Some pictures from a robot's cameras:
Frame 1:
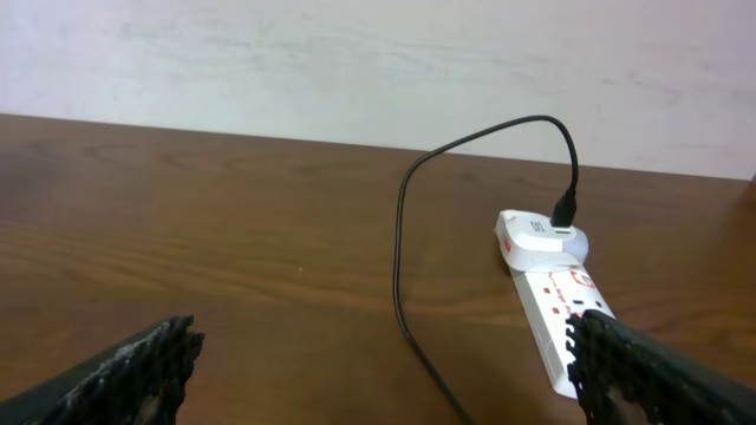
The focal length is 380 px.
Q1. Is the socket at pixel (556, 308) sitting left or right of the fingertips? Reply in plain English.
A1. Easy: right.

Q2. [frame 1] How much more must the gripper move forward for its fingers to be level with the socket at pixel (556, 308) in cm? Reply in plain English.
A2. 16.4 centimeters.

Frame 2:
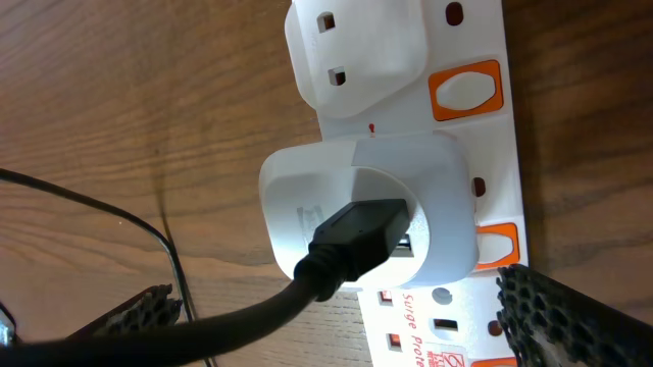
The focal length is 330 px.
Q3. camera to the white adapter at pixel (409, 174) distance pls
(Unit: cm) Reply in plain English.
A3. About 8.4 centimeters.

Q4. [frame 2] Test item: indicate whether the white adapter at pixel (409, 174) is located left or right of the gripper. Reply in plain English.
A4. Easy: right.

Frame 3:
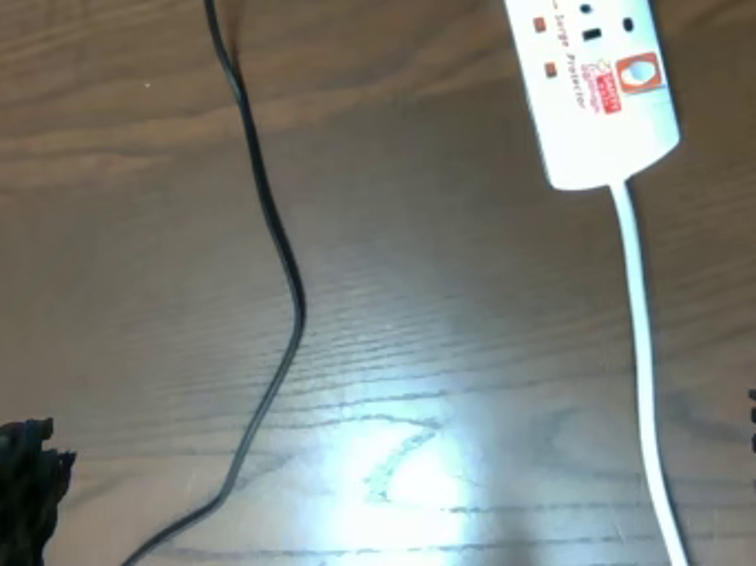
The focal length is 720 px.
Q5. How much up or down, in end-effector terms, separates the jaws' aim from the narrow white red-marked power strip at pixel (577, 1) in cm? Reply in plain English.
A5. Jog 1.4 centimeters up.

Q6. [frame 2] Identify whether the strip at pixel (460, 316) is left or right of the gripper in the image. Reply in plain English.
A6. Should be right.

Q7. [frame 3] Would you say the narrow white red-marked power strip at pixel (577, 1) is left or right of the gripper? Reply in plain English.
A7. Right, no doubt.

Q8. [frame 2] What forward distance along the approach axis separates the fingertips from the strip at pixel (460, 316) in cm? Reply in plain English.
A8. Something like 1.9 centimeters.

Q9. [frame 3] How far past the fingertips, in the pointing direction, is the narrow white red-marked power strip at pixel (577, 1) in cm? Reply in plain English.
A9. Roughly 27.5 centimeters.

